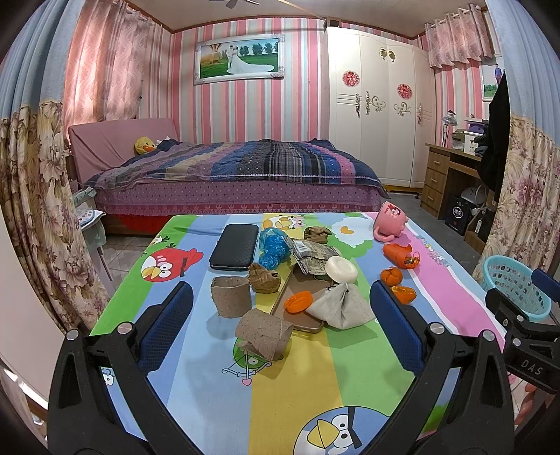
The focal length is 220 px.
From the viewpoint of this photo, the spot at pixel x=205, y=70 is two hundred fifty centimetres away.
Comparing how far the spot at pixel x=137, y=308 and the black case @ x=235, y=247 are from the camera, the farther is the black case @ x=235, y=247.
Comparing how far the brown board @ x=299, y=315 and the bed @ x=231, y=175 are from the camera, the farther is the bed.
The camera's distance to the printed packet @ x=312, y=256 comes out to thirty-six centimetres.
